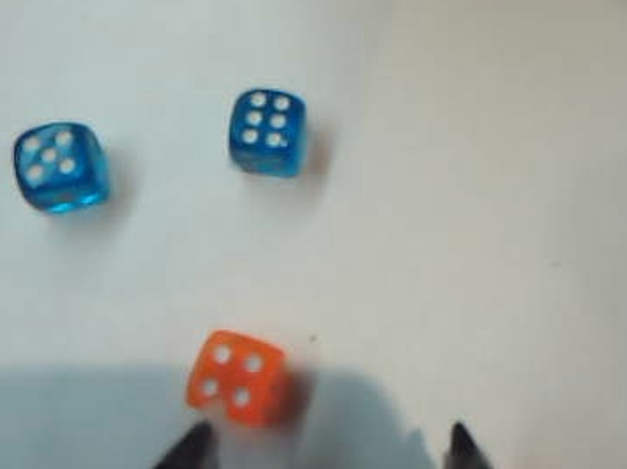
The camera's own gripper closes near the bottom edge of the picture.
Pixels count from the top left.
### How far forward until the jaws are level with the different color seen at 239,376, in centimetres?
2.1 cm ahead.

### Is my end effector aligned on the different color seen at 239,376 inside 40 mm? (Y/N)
Y

